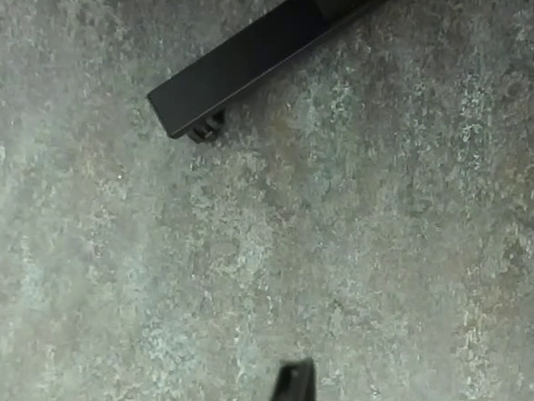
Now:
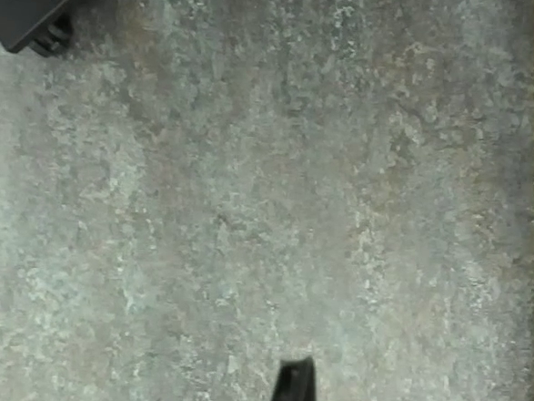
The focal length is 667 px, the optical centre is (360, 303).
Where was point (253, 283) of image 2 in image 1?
[359, 367]
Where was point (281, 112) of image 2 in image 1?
[404, 212]
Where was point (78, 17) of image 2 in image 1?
[231, 111]
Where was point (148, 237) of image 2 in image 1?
[267, 313]
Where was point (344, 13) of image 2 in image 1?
[472, 129]
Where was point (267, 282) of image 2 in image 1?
[373, 368]
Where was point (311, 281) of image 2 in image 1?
[415, 370]
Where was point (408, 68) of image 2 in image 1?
[528, 184]
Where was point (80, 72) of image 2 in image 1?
[225, 158]
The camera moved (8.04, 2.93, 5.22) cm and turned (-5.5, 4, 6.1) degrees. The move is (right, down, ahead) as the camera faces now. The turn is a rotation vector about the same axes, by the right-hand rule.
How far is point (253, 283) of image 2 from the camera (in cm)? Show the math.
Match in image 1: (359, 367)
Lens distortion: small
With the camera's turn undone = (359, 367) rotated by (5.5, -4, -6.1) degrees = (316, 305)
Parallax in x = 316 − 253 = 63 px
Pixels from centre = 316 − 360 = -44 px
Depth = (focal length × move right − pixels from centre × move ahead) / parallax = (667 × 8.04 − (-44) × 5.22) / 63 = (5362.68 − (-229.68)) / 63 = 5592.36 / 63 = 88.8 cm
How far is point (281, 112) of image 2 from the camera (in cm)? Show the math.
Match in image 1: (404, 212)
Lens distortion: small
With the camera's turn undone = (404, 212) rotated by (5.5, -4, -6.1) degrees = (344, 144)
Parallax in x = 344 − 281 = 63 px
Pixels from centre = 344 − 360 = -16 px
Depth = (focal length × move right − pixels from centre × move ahead) / parallax = (667 × 8.04 − (-16) × 5.22) / 63 = (5362.68 − (-83.52)) / 63 = 5446.2 / 63 = 86.4 cm
